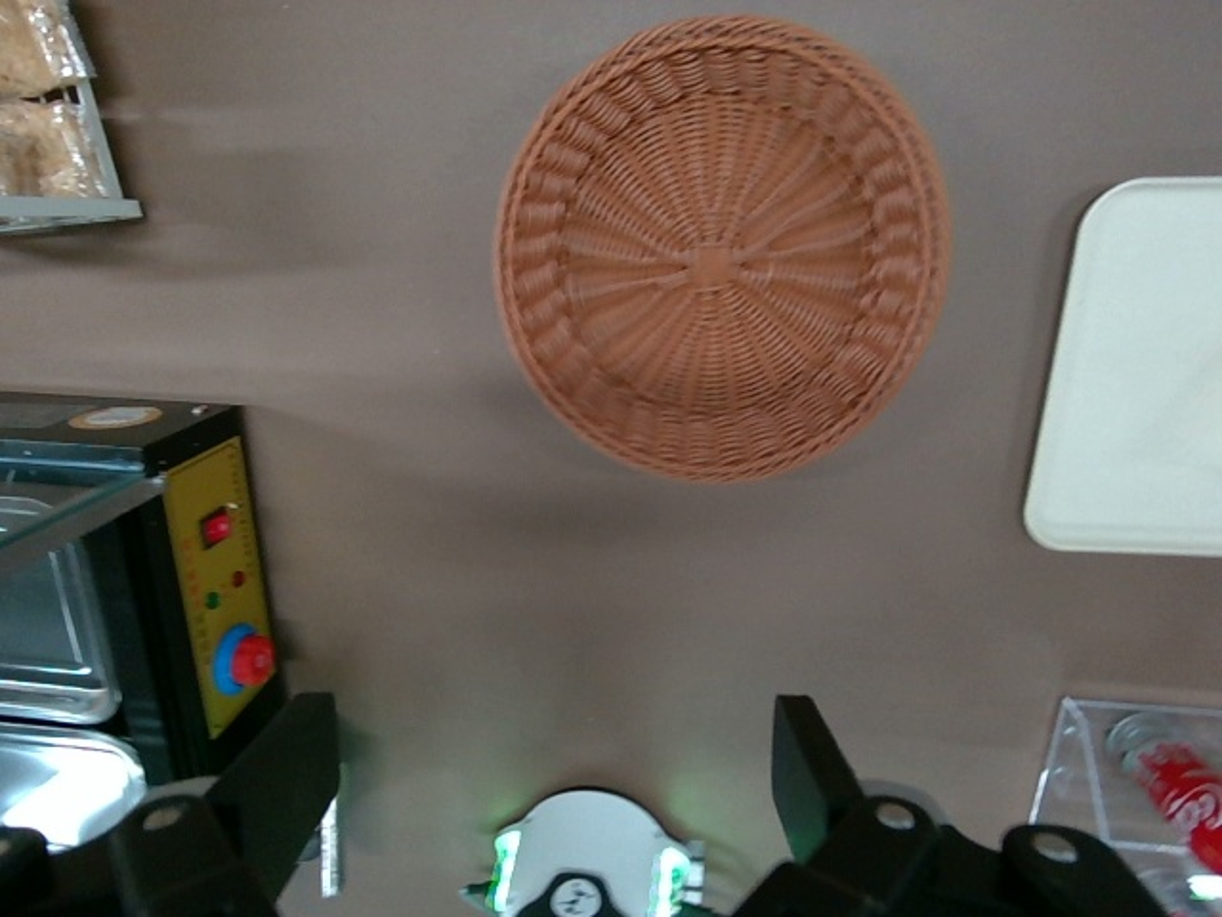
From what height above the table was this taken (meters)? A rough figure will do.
0.56
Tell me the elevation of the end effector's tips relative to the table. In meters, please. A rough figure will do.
0.42
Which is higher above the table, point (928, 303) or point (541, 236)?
point (928, 303)
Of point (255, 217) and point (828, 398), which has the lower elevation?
point (255, 217)
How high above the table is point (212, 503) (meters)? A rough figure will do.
0.06
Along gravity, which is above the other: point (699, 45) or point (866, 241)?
point (699, 45)
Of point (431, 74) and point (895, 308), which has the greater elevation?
point (895, 308)
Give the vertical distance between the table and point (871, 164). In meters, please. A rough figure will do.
0.03
